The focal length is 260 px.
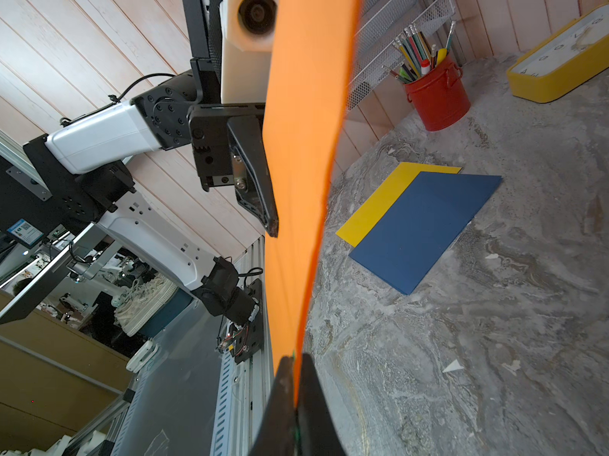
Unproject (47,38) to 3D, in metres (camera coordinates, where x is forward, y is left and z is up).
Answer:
(0.571, 0.601, 0.413)

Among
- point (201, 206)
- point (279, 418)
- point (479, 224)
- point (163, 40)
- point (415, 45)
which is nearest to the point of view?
point (279, 418)

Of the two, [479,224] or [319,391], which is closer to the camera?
[319,391]

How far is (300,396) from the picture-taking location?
7.3 centimetres

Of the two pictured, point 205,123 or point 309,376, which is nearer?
point 309,376

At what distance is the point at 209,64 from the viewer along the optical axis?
23.8 centimetres

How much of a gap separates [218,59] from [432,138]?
0.482m

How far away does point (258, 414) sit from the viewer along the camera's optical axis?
0.395 m

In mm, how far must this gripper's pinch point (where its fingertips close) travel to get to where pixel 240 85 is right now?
162

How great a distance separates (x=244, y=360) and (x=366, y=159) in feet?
1.790

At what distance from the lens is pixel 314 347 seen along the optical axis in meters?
0.406

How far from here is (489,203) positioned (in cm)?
36.0

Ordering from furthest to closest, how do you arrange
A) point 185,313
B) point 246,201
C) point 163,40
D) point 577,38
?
point 185,313 > point 163,40 > point 577,38 > point 246,201

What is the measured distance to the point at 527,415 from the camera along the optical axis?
0.214 metres

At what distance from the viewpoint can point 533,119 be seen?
0.401m

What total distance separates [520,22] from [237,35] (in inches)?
25.54

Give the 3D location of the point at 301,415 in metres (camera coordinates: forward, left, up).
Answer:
(0.067, 0.001, -0.046)

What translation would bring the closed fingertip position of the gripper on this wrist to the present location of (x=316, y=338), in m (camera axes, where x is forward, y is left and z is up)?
(0.320, -0.021, -0.117)

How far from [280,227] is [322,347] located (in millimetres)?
308

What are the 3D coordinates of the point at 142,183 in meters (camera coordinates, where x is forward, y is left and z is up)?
(0.737, 0.480, 0.122)

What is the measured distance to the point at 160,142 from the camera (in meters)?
0.299

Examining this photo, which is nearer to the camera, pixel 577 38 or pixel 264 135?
pixel 264 135

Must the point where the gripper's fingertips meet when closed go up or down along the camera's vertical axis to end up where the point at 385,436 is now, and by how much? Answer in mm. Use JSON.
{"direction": "down", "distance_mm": 152}

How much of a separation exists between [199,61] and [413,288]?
0.355m

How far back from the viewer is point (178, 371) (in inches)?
25.48

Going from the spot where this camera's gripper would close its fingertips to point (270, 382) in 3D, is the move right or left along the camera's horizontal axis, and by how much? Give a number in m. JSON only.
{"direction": "left", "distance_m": 0.054}

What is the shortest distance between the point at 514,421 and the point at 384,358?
128 mm
